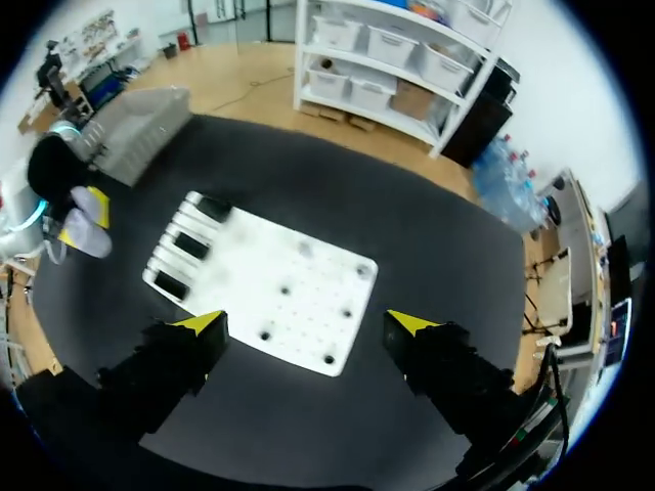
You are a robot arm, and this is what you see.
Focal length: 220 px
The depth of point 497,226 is 34 centimetres.
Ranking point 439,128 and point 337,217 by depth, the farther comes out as point 439,128.
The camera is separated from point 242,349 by 23 centimetres.
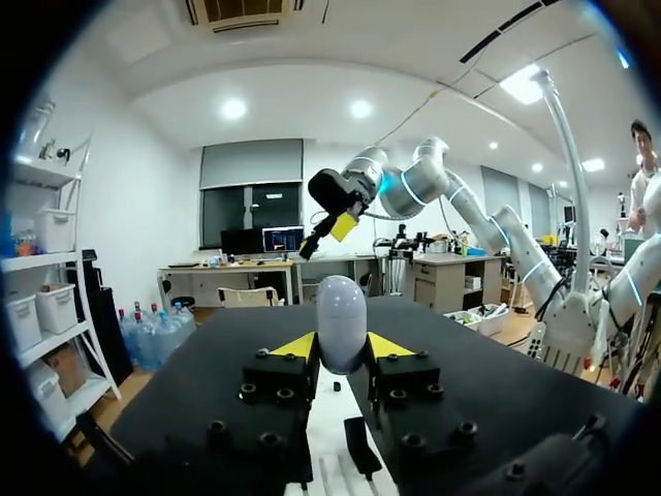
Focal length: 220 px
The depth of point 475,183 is 356 centimetres.
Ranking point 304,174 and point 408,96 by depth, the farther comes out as point 304,174.
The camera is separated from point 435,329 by 47 centimetres.
